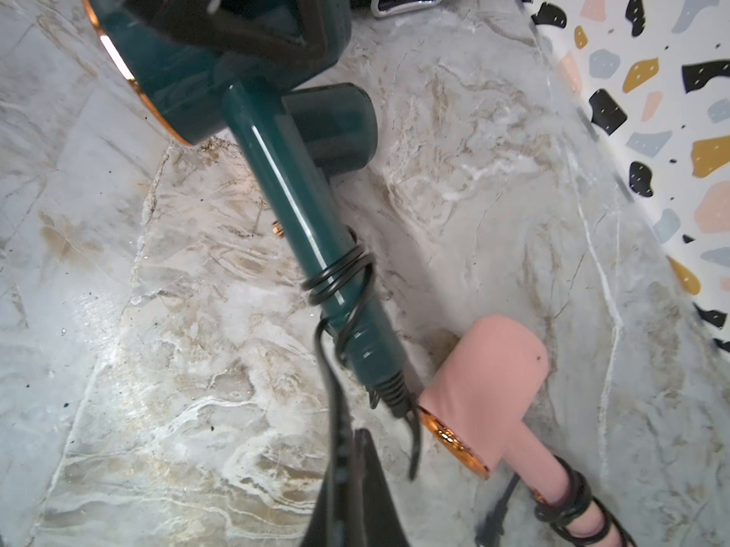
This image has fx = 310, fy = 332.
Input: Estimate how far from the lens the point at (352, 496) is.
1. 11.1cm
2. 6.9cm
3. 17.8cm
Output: 2
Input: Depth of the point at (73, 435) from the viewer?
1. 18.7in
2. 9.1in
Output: 2
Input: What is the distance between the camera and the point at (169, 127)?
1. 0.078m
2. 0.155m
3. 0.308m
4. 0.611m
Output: 2
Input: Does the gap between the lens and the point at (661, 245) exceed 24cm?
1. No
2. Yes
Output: 2
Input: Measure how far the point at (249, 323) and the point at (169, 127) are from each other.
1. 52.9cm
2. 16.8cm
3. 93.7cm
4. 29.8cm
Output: 2
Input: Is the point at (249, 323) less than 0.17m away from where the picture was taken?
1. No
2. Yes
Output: 1
